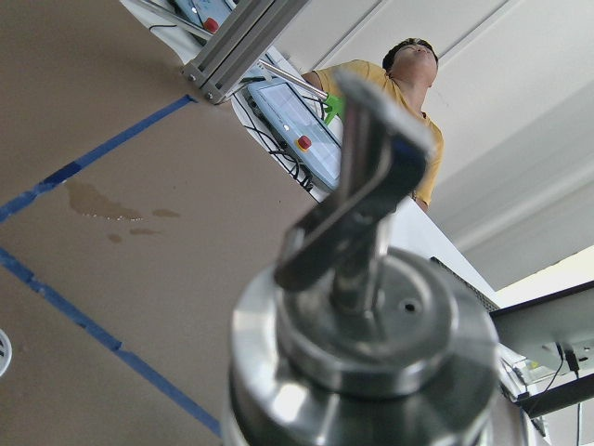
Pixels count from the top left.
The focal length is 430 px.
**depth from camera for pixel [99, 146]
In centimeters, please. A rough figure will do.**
The camera is 42 cm from pixel [99, 146].

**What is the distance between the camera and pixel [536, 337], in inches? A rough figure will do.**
The camera is 33 in from pixel [536, 337].

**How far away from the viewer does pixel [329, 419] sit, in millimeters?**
The camera is 127 mm from pixel [329, 419].

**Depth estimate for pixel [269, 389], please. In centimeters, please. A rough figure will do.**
Its depth is about 13 cm.

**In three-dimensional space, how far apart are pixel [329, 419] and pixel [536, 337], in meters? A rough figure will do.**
It comes to 0.85 m.

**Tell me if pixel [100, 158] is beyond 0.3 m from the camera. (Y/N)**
Y

